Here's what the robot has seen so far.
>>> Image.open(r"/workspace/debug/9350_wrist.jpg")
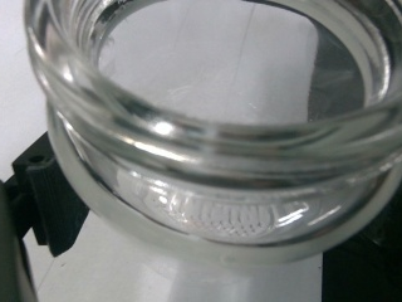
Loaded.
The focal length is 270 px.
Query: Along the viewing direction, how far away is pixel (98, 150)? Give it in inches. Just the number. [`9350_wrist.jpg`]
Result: 3.2
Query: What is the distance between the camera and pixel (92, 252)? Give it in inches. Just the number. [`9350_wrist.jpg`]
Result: 8.2
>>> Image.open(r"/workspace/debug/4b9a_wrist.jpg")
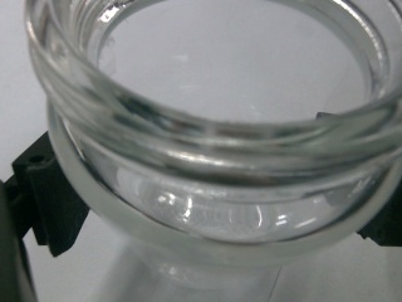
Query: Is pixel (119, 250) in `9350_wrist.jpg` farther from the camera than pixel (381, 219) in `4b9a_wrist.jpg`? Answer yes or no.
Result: yes
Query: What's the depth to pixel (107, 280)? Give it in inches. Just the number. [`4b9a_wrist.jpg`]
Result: 5.0
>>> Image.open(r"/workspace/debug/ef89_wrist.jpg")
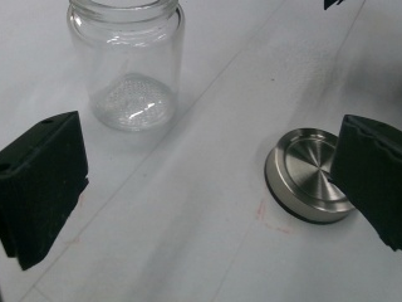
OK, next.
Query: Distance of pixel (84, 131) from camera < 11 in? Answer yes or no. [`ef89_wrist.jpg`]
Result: yes
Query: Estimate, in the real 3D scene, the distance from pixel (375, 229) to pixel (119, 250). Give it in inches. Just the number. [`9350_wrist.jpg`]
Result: 7.2
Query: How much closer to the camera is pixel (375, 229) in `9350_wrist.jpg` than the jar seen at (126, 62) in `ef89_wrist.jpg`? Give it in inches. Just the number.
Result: 3.7
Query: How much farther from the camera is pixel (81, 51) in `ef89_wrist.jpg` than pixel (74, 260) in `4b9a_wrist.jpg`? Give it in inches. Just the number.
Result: 1.8
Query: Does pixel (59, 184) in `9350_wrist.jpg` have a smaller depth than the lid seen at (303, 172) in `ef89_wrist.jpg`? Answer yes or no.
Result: yes
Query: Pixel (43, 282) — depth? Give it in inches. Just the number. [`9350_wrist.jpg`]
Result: 7.6
